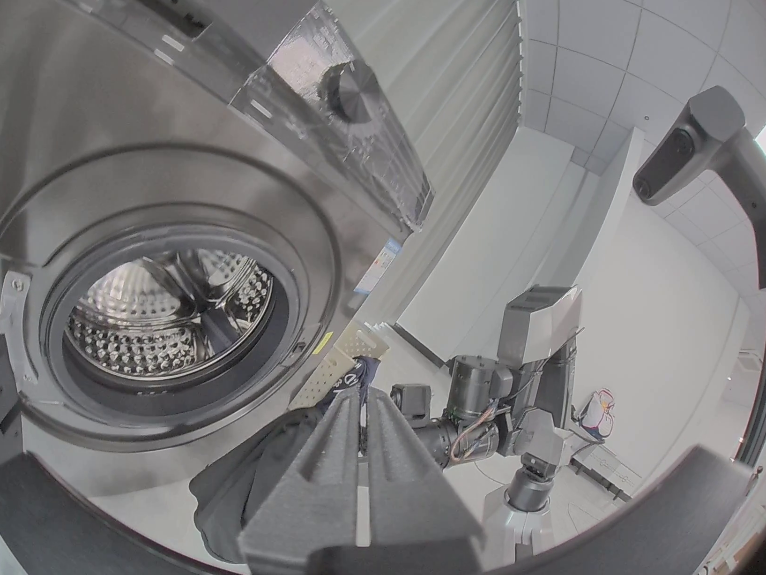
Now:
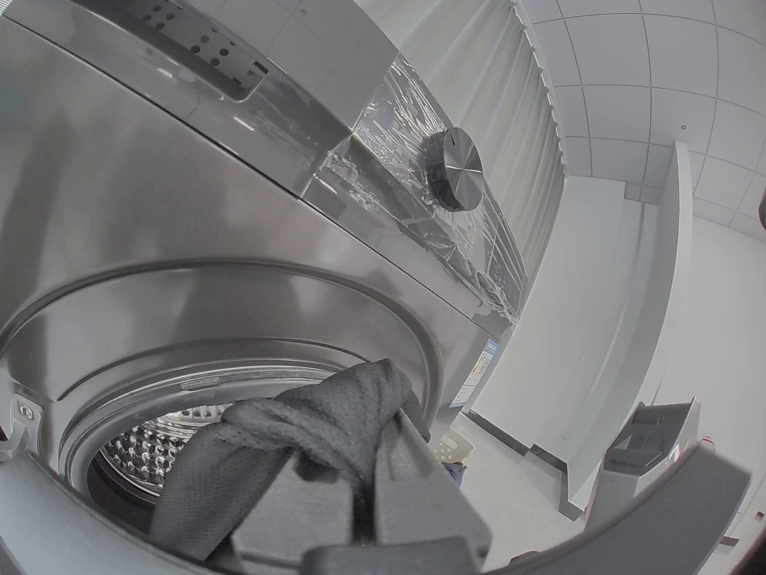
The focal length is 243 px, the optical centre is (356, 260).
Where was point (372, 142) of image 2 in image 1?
[283, 67]
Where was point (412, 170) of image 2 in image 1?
[314, 89]
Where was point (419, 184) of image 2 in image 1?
[319, 99]
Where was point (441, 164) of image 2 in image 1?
[338, 86]
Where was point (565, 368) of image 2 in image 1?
[483, 297]
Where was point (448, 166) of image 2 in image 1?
[344, 88]
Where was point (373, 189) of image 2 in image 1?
[282, 101]
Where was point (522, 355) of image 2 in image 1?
[446, 279]
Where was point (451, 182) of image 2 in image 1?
[344, 99]
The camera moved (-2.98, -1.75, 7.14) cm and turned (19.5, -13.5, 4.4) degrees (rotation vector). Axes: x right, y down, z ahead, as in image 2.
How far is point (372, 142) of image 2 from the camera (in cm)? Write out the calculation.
Match in image 1: (283, 67)
Lens distortion: too large to triangulate
Estimated depth ≈ 11.7 cm
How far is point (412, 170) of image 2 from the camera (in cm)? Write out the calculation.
Match in image 1: (314, 89)
Lens distortion: too large to triangulate
Estimated depth ≈ 13.8 cm
